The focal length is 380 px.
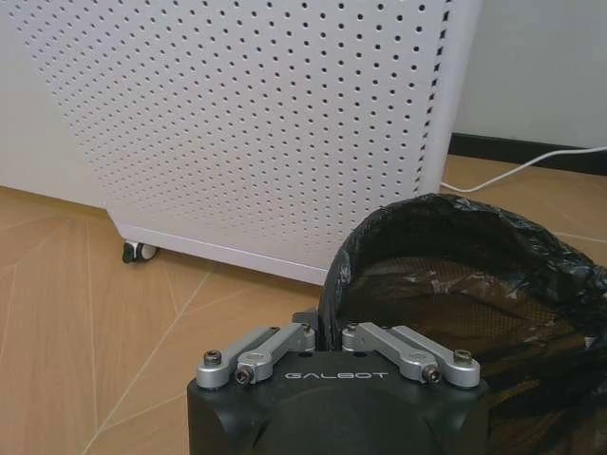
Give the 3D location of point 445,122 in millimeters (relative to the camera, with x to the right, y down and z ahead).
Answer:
(144, -107, 381)

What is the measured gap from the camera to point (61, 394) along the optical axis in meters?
0.560

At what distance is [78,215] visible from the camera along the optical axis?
0.873 m

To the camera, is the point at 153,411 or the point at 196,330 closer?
the point at 153,411

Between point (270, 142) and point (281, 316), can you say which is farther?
point (281, 316)

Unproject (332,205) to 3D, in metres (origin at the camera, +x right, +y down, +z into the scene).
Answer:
(0.038, -0.028, 0.483)

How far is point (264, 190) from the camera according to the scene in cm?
50.6

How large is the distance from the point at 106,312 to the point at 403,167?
0.570 meters

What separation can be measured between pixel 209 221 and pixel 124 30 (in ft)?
0.917

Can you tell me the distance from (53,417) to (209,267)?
32.8cm

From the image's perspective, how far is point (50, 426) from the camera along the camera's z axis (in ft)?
1.732

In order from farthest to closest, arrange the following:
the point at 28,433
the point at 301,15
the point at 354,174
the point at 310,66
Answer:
the point at 28,433
the point at 354,174
the point at 310,66
the point at 301,15

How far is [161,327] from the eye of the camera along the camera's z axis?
637 millimetres

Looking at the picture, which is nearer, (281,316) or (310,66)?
(310,66)

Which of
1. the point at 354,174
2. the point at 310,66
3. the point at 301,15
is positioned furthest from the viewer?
the point at 354,174

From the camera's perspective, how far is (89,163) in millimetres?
597

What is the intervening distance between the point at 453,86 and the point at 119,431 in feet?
1.971

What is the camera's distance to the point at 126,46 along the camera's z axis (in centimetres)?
42.6

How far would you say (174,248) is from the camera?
67.9cm

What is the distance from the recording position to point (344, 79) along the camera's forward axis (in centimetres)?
36.7

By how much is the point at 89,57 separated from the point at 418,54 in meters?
0.386

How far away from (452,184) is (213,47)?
652 millimetres

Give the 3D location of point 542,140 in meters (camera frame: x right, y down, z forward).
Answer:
(0.549, -0.201, 0.854)
